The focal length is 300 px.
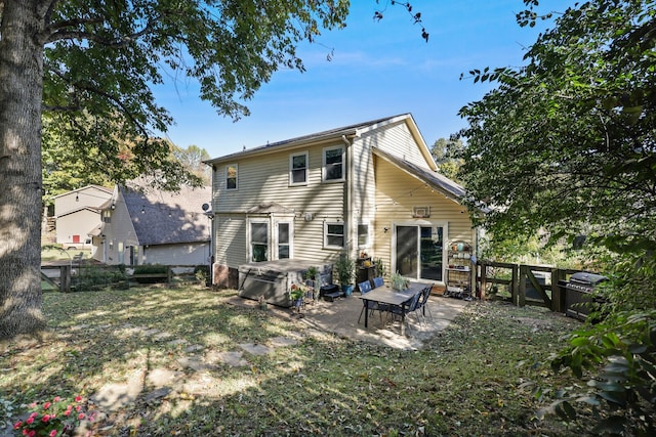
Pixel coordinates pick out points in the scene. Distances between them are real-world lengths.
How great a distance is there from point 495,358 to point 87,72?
12.1 metres

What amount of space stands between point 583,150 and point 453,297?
799 centimetres

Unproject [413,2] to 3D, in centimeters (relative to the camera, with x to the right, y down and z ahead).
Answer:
(97, -246, 338)

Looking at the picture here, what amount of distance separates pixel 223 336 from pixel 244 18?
6956 mm

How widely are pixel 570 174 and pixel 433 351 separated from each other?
160 inches

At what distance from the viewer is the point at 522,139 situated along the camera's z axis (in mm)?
3648

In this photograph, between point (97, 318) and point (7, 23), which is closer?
point (7, 23)

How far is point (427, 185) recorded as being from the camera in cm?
1073

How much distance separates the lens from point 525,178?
145 inches

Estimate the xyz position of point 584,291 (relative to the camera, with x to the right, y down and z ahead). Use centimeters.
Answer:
(625, 177, 722)

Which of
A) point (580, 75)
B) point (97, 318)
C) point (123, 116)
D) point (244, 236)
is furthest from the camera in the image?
point (244, 236)

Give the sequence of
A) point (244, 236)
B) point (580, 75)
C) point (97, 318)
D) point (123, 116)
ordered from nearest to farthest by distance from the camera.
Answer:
point (580, 75) < point (97, 318) < point (123, 116) < point (244, 236)

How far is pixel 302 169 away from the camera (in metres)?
12.6

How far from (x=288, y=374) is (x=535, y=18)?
19.9 ft

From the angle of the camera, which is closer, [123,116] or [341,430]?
[341,430]

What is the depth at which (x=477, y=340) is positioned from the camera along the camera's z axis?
6.29 metres

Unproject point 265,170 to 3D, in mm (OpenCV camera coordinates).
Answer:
(-2906, -2258, 13914)

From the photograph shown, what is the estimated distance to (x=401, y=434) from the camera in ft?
10.2

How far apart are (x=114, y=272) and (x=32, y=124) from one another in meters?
9.58

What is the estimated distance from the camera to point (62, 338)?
541cm

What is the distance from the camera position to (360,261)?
11.2 meters

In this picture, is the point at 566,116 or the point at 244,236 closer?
the point at 566,116

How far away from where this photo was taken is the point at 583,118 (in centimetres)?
299
